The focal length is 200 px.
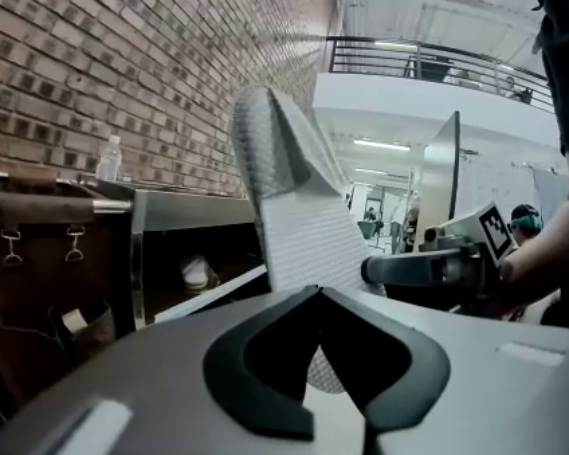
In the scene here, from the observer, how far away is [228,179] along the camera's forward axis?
4.353ft

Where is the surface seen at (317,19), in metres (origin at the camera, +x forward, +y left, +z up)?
(1.891, -0.346, 2.854)

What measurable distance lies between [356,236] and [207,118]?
1.115 metres

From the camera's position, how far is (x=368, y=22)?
8.763ft

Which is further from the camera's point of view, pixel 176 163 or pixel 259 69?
pixel 259 69

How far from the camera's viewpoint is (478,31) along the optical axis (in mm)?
1808

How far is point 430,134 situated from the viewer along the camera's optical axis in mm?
2530

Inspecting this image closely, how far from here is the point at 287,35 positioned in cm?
142.2

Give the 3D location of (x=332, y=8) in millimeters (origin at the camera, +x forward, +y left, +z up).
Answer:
(2282, -701, 3880)

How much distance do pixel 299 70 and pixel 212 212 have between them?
7.371ft

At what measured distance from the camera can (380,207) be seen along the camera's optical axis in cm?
488.2

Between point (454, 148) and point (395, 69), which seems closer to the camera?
point (454, 148)

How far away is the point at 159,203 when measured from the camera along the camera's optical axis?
383 millimetres

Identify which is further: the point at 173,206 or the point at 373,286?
the point at 173,206

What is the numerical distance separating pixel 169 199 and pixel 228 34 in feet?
3.783

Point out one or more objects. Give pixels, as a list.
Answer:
- slipper (290, 211)

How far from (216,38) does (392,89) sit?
8.238ft

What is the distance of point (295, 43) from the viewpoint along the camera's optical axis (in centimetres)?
160.5
